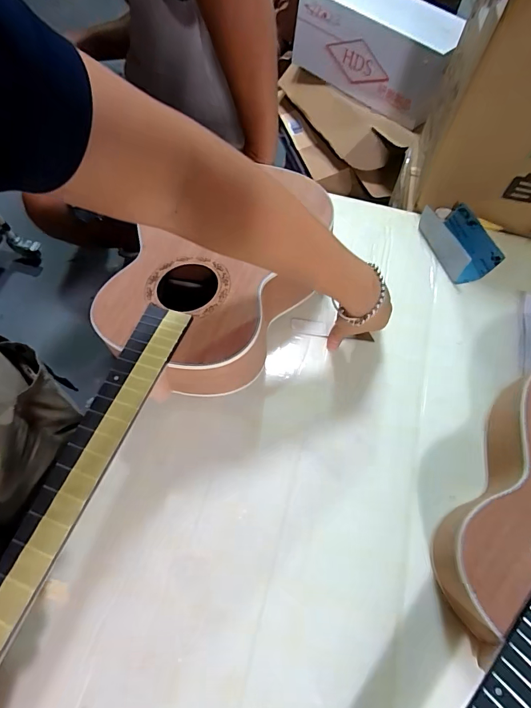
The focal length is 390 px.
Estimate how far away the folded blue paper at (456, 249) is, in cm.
54.2
